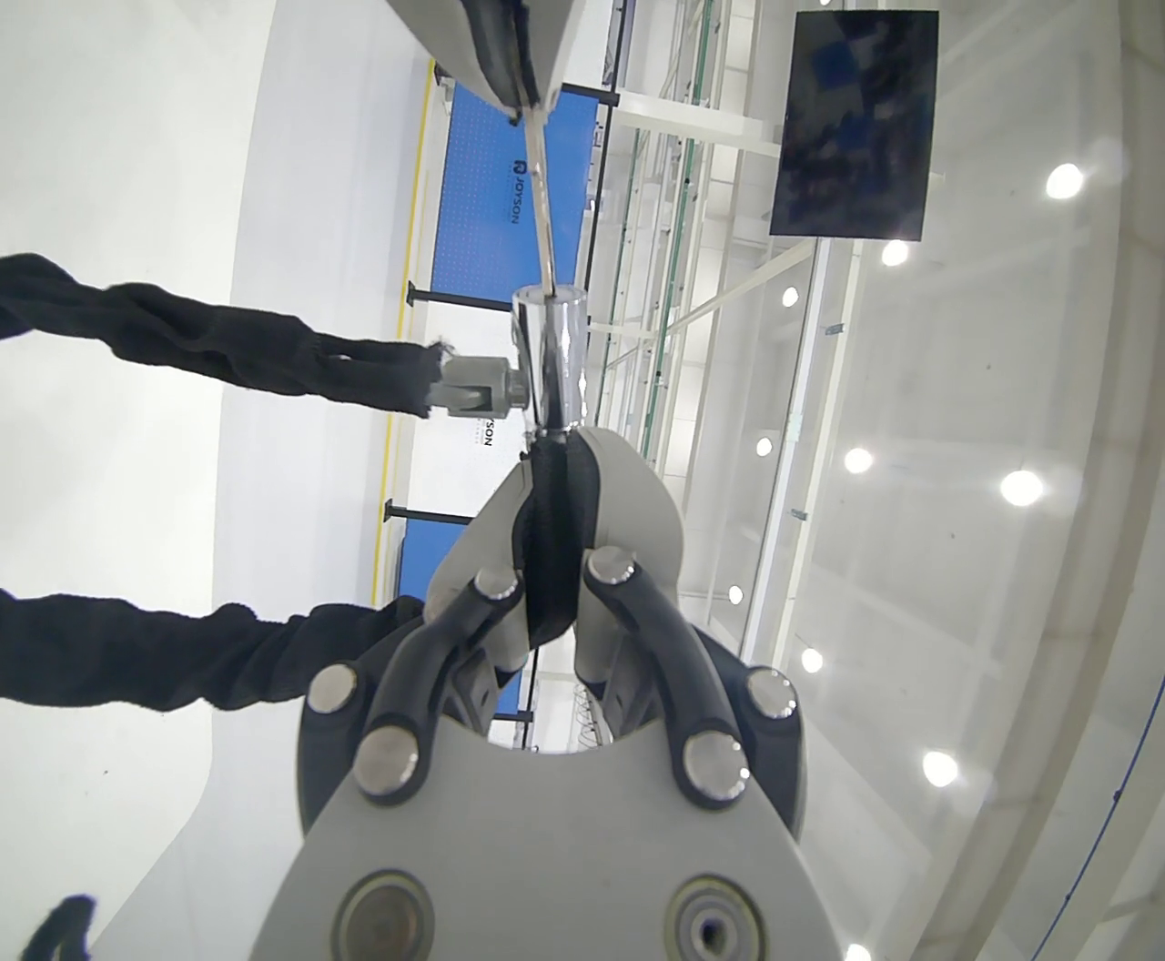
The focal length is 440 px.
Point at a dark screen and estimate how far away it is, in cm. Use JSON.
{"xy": [856, 122], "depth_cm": 243.7}
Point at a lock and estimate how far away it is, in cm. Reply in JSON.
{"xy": [547, 354], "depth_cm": 10.3}
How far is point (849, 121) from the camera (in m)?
2.450
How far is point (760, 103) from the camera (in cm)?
348.0
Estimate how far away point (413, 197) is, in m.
2.408
